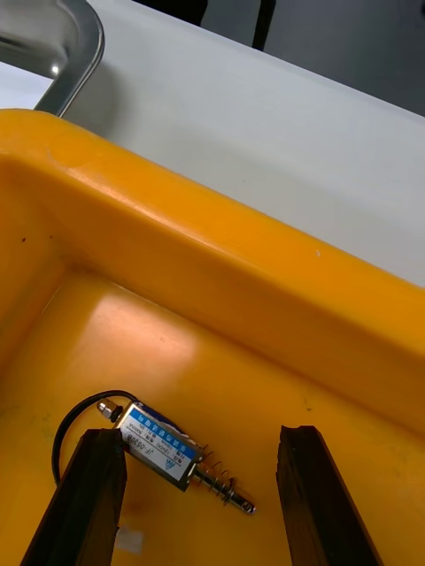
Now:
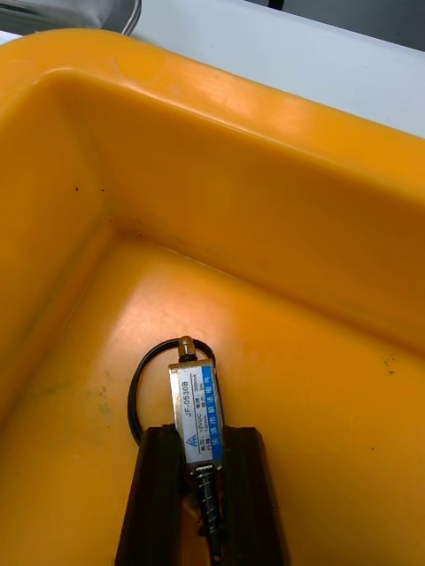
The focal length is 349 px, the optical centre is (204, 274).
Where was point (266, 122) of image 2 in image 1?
[178, 215]
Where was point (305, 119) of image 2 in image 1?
[213, 214]
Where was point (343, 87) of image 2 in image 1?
[298, 130]
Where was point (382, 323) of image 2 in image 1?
[301, 367]
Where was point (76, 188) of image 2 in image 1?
[23, 239]
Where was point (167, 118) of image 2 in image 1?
[96, 201]
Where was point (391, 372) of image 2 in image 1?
[309, 409]
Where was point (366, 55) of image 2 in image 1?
[323, 98]
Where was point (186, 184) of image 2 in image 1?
[121, 245]
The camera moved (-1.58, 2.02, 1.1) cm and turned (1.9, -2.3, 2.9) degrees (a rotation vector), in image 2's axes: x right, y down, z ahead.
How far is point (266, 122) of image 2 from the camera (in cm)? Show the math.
Match in image 1: (178, 215)
Lens distortion: small
Without the rotation = (178, 215) rotated by (-1.9, 2.3, -2.9) degrees = (190, 228)
Shift in y = 228 - 122 = 106 px
Pixels from centre = 228 - 274 = -46 px
Depth = (focal length × move down - pixels from centre × move ahead) / shift = (349 × 2.02 - (-46) × 1.1) / 106 = (704.98 - (-50.6)) / 106 = 755.58 / 106 = 7.1 cm
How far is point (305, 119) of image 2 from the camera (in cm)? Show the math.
Match in image 1: (213, 214)
Lens distortion: small
Without the rotation = (213, 214) rotated by (-1.9, 2.3, -2.9) degrees = (224, 225)
Shift in y = 225 - 119 = 106 px
Pixels from centre = 225 - 274 = -49 px
Depth = (focal length × move down - pixels from centre × move ahead) / shift = (349 × 2.02 - (-49) × 1.1) / 106 = (704.98 - (-53.9)) / 106 = 758.88 / 106 = 7.2 cm
